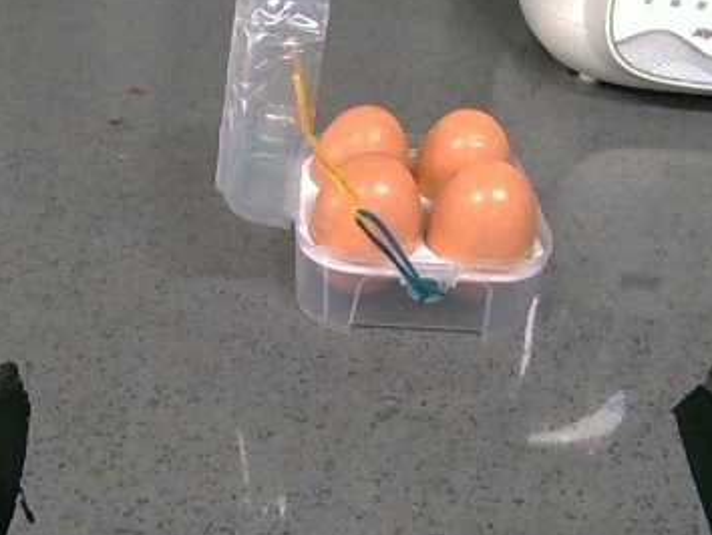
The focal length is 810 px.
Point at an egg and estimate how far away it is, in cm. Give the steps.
Pixel: (487, 208)
Edge pixels: (431, 213), (536, 213)
Size in the image = 536 - 431 = 105 px
True size ≈ 3.9 cm
Depth = focal length · true size / size in the image = 810 · 3.9 / 105 = 30.1 cm
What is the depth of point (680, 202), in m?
0.423
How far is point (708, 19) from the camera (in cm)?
48.1
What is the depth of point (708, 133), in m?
0.495
